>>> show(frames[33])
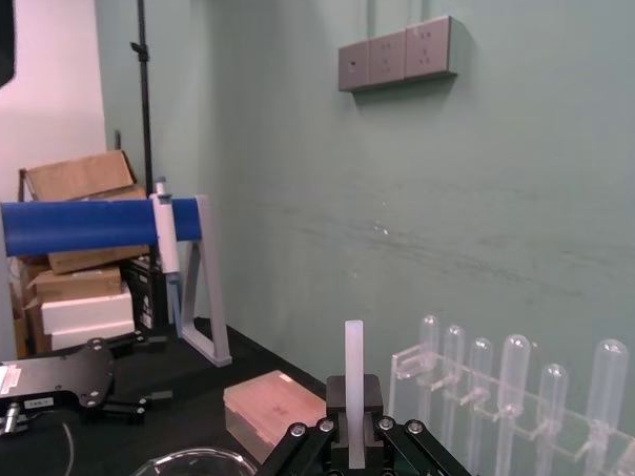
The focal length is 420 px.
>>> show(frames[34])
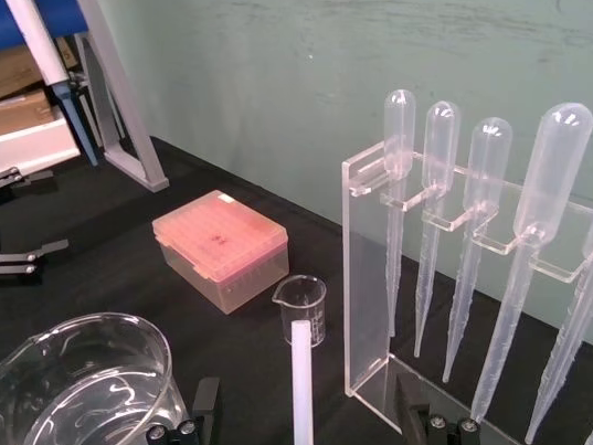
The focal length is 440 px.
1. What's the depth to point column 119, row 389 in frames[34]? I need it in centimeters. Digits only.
24.7
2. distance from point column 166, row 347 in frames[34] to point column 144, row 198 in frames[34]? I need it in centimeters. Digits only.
40.1
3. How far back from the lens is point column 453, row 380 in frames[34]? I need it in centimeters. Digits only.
32.0
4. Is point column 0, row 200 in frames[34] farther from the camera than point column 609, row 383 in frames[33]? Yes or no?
Yes
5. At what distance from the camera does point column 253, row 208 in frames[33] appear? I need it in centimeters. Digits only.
123.8
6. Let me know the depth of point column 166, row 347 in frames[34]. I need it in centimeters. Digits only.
21.9
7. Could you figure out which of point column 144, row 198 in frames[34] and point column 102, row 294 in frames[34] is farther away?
point column 144, row 198 in frames[34]
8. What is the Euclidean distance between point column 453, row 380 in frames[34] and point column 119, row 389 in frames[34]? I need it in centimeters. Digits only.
23.2
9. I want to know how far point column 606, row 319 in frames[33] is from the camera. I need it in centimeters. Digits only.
56.5
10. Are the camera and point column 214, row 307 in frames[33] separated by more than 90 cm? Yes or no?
No
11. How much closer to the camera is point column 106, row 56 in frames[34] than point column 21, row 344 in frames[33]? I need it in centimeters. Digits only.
131.2
